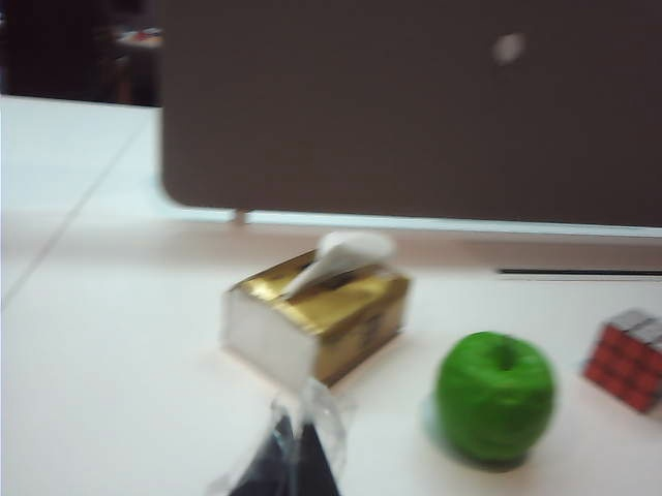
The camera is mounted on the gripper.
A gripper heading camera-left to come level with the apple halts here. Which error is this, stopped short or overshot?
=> overshot
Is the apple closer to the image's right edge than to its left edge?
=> yes
